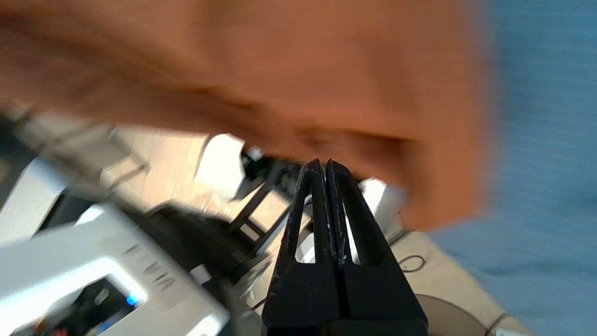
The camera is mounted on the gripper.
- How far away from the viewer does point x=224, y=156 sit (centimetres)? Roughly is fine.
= 82
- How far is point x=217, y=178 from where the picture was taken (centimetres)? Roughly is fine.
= 89
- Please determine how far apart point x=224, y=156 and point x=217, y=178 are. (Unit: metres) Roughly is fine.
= 0.10
